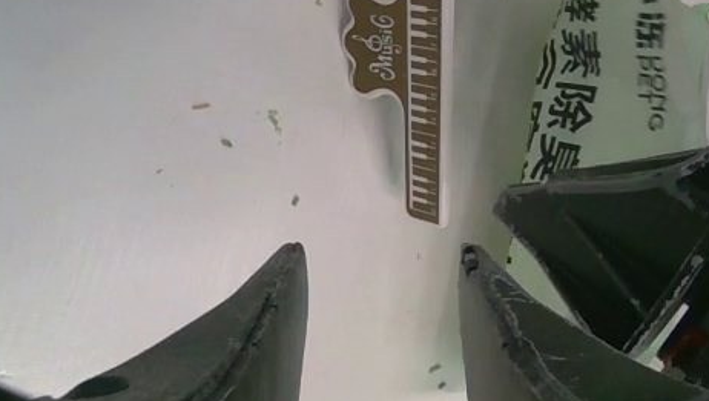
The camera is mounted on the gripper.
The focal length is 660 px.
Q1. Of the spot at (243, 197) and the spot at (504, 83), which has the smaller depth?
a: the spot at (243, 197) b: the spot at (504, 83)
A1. a: the spot at (243, 197)

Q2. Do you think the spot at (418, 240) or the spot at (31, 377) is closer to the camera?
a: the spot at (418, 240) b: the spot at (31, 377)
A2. b: the spot at (31, 377)

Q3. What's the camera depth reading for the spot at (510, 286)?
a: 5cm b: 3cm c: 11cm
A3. c: 11cm

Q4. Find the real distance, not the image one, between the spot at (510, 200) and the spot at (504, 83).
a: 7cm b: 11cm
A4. b: 11cm

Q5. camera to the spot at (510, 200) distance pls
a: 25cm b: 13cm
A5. a: 25cm

